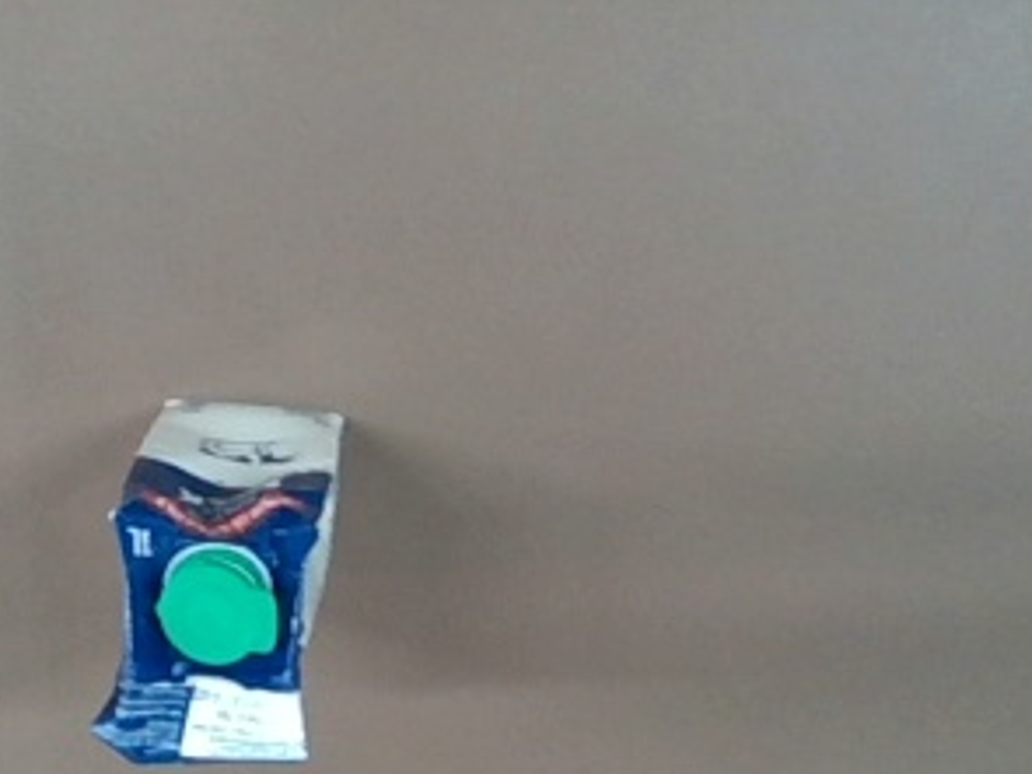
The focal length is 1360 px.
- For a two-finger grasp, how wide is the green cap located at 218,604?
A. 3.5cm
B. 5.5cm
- A.
